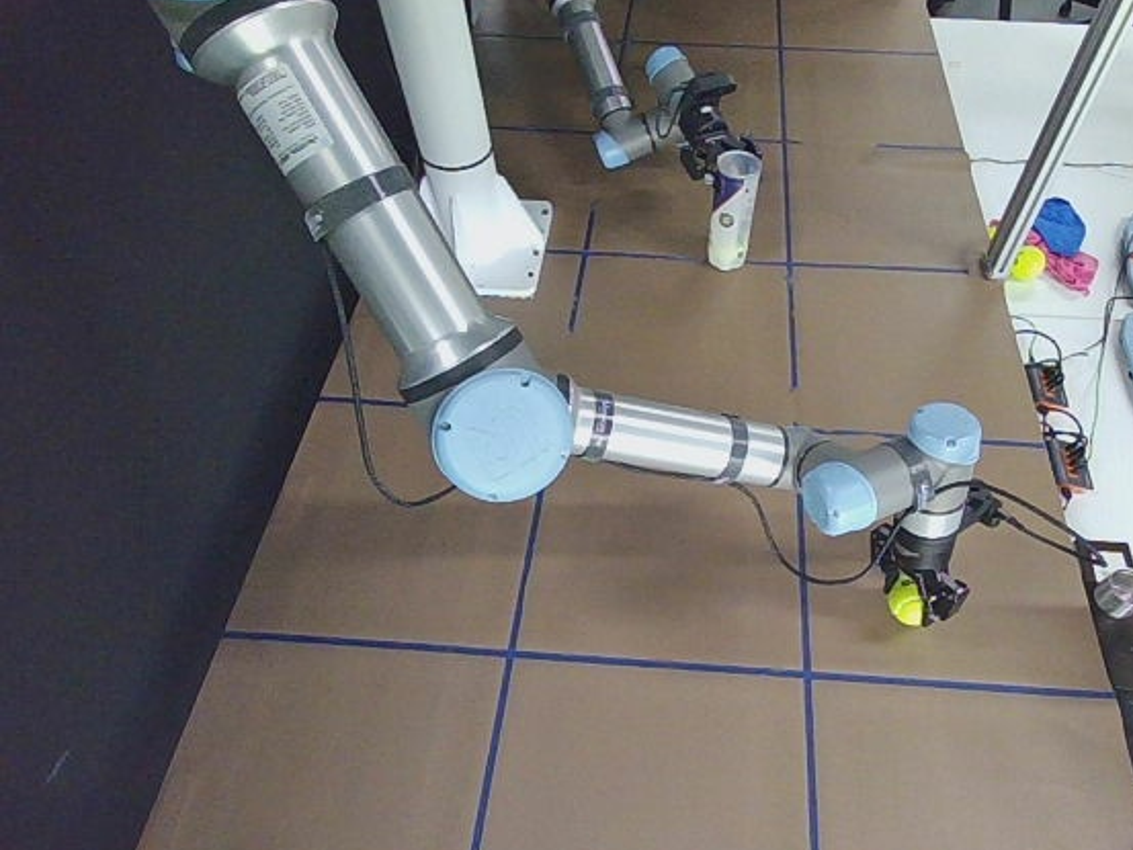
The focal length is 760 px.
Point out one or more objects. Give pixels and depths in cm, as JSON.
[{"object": "small metal cup", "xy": [1117, 592], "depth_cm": 108.6}, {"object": "aluminium frame post", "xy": [1117, 9], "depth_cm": 103.0}, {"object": "orange black connector box", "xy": [1045, 377], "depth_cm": 138.3}, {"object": "yellow spare tennis ball", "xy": [1031, 265], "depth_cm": 154.8}, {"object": "blue cloth", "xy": [1058, 222], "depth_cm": 168.3}]
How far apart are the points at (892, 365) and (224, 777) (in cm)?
116.0
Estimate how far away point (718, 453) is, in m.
0.86
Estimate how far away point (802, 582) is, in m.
1.08
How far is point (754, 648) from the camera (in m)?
1.03
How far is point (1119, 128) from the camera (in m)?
1.92
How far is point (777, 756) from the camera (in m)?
0.95
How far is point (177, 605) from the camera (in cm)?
108.7
